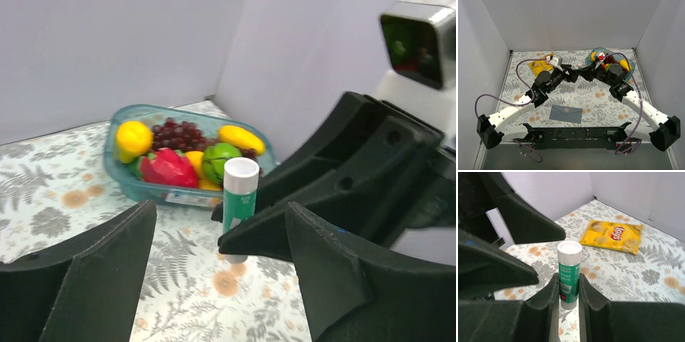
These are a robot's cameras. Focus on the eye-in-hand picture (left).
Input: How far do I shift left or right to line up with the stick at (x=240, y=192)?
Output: Best guess: 1 cm right.
